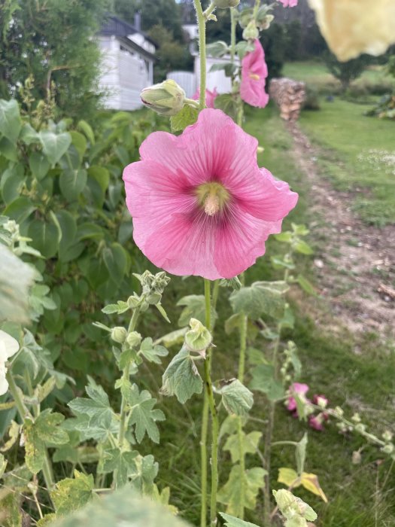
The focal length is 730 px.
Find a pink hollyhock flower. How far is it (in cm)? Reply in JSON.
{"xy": [205, 199], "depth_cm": 49.4}
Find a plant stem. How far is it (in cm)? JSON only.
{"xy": [212, 412], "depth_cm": 51.3}
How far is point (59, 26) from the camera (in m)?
0.736
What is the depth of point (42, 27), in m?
0.733
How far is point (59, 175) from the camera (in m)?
0.656
